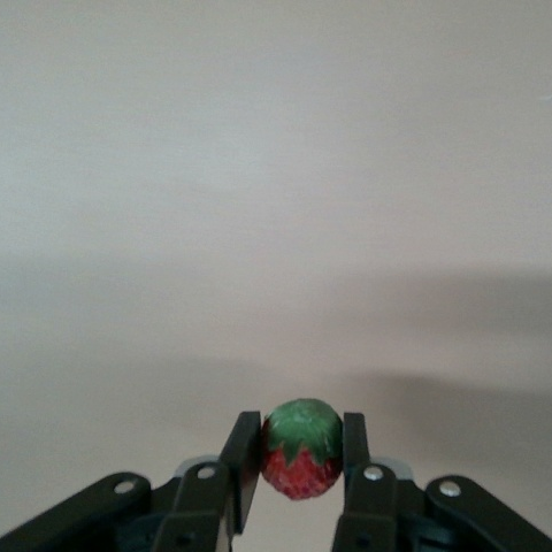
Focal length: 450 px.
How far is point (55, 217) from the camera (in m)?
0.26
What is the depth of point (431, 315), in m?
0.23
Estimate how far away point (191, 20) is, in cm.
23.4
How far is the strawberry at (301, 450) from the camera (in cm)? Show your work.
True size ~ 3.1 cm
Edges: (300, 399), (303, 498)
Size in pixels = sqrt((303 - 300)**2 + (498 - 399)**2) = 99 px
Depth = focal length * true size / size in pixels = 450 * 3.1 / 99 = 14.1 cm
